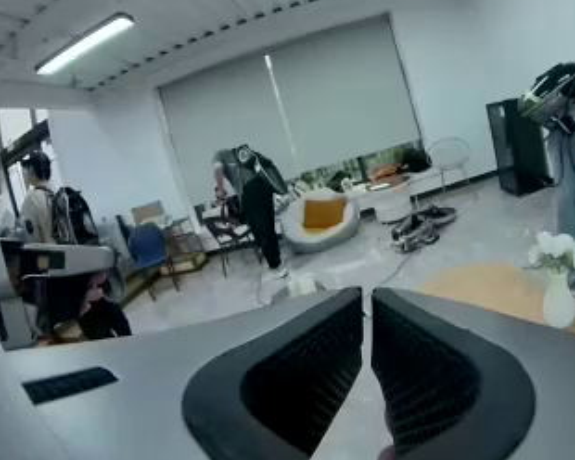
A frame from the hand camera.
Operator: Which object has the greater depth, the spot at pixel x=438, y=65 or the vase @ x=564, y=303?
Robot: spot at pixel x=438, y=65
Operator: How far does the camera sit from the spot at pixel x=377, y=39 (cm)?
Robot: 293.7
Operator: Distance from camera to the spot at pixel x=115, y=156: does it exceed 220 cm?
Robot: yes
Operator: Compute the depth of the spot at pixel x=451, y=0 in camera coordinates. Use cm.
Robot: 235.0
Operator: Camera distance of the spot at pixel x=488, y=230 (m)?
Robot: 2.034
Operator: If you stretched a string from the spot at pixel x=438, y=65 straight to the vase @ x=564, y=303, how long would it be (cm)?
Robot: 332.2
